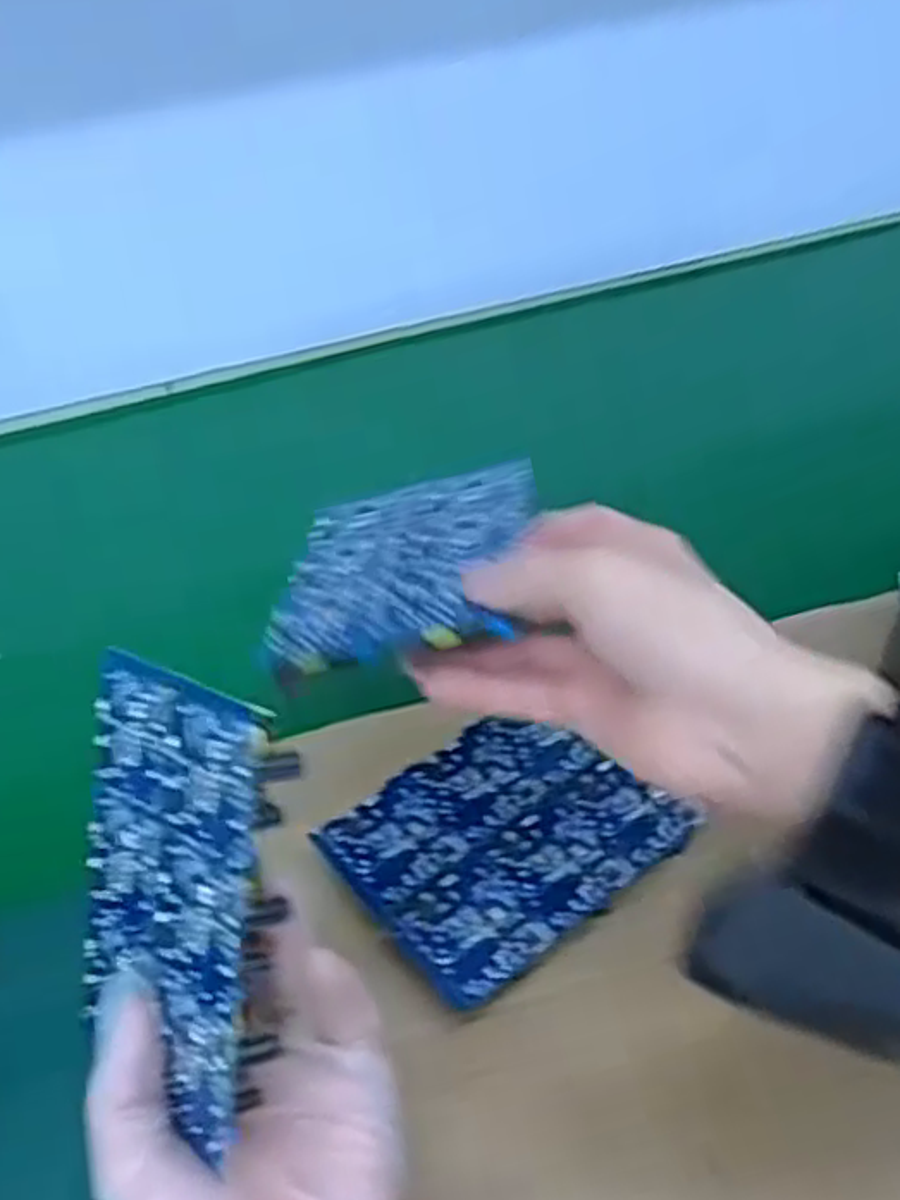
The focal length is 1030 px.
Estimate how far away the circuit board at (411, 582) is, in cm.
40.3
